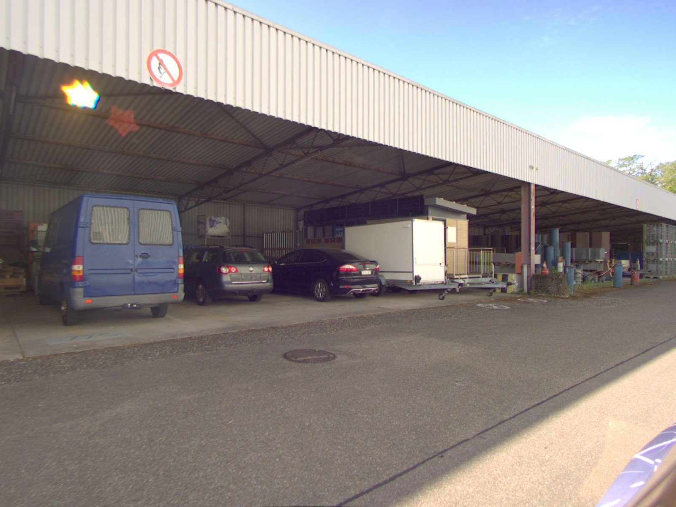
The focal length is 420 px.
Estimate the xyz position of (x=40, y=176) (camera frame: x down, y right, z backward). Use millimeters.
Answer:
(-3037, -12259, -16489)

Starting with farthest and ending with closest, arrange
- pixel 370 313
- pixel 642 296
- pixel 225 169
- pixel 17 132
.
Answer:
pixel 225 169
pixel 642 296
pixel 17 132
pixel 370 313

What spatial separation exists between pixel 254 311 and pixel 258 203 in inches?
607

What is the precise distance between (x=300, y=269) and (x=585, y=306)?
798cm

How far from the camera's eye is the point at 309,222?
20.2m

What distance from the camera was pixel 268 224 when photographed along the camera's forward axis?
80.9 feet

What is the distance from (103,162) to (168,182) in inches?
146

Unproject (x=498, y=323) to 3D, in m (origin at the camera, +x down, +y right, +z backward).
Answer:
(1.36, 3.26, -8.81)

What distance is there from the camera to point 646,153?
64.5 m

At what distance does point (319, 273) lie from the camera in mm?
11735

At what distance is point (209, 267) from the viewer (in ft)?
33.3

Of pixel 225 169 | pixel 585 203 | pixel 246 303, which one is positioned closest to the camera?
pixel 246 303

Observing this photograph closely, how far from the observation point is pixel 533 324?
873cm

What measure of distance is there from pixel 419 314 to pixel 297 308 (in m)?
2.82

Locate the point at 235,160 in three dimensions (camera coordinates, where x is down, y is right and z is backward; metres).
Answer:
(-3.52, -4.02, -16.19)

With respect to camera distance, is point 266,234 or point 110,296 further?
point 266,234

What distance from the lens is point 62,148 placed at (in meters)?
13.5

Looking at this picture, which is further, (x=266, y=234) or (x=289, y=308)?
(x=266, y=234)

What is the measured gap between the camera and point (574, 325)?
881 cm

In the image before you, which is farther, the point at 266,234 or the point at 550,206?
the point at 550,206

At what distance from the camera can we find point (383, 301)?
11.7 m

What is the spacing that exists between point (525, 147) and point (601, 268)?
12.0 m

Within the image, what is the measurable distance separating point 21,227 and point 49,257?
9.84 metres
